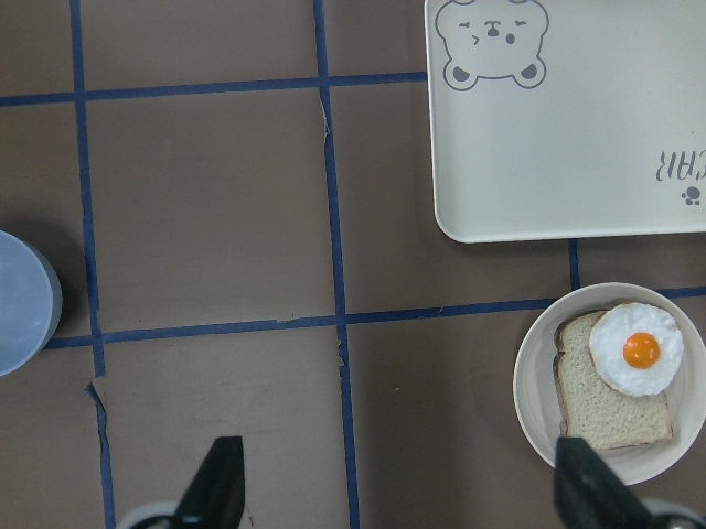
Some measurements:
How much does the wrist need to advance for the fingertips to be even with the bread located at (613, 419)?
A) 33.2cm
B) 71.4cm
A) 33.2cm
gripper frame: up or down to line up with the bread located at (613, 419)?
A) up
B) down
B) down
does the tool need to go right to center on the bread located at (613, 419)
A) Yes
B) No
A) Yes
